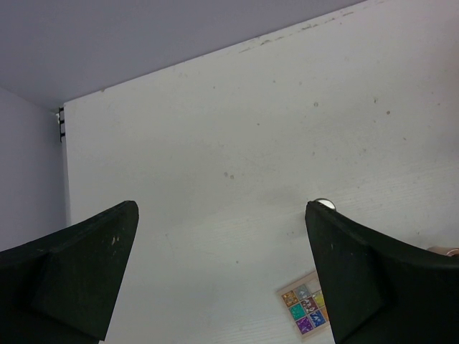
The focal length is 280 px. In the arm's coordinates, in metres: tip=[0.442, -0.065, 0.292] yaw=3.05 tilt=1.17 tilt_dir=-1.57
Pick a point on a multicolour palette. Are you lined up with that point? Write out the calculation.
Multicolour palette: at (302, 297)
Going straight down, the gripper lands at: (269, 237)
Error right in the picture ≈ 0.043 m
Error up in the picture ≈ -0.084 m
Picture right, in the arm's axes = (cos(yaw), sin(yaw)) = (cos(3.05), sin(3.05)) = (-0.996, 0.091)
Picture up, in the arm's axes = (-sin(yaw), cos(yaw)) = (-0.091, -0.996)
Move = error right × picture right + error up × picture up = 0.043 × (-0.996, 0.091) + (-0.084) × (-0.091, -0.996) = (-0.035, 0.088) m
Target = tip + move = (0.442, -0.065) + (-0.035, 0.088) = (0.407, 0.023) m
Length of the move = √((-0.035)² + 0.088²) = 0.095 m
Lined up (within 0.02 m)? 0.095 ≥ 0.02, so no
